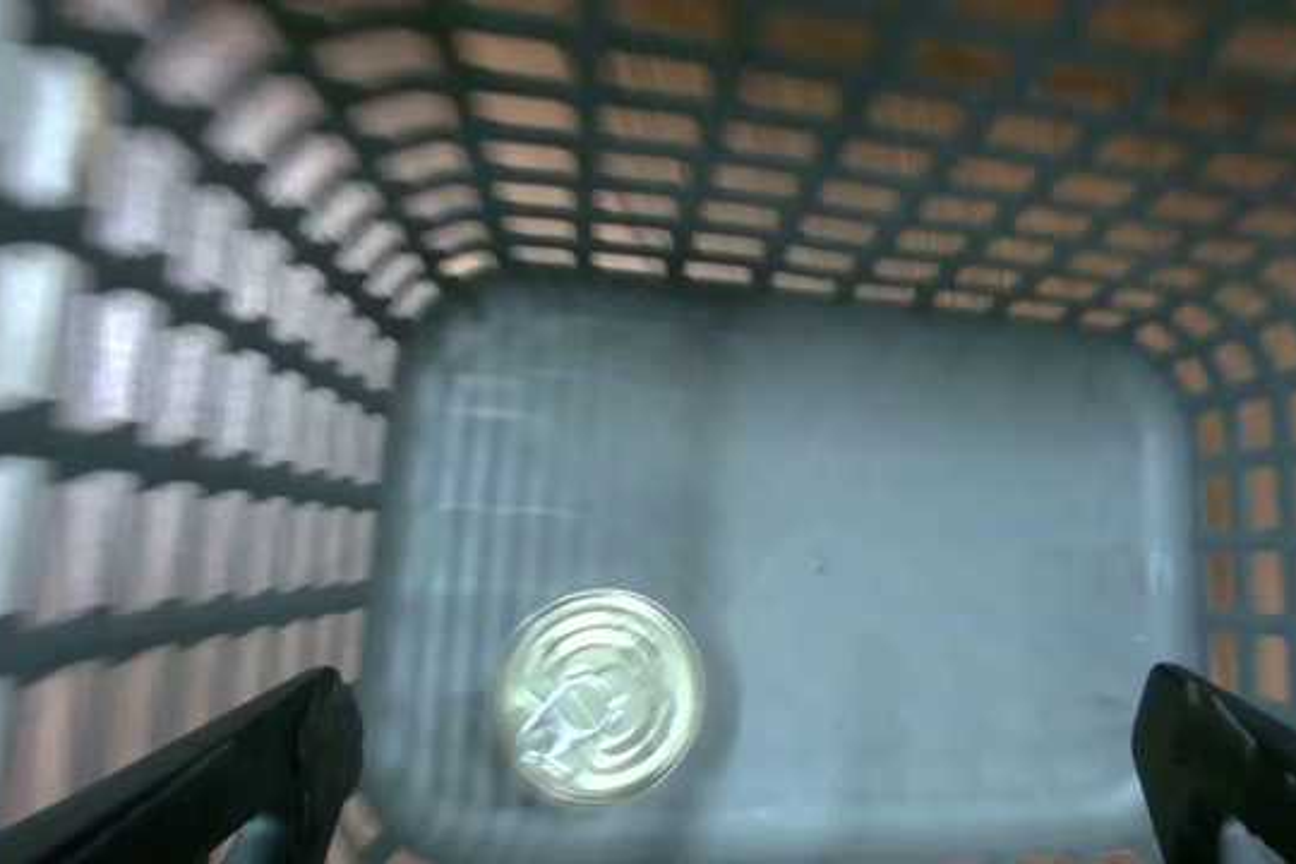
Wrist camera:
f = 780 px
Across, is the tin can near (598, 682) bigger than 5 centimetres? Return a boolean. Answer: True
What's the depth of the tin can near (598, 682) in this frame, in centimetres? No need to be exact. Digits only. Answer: 32
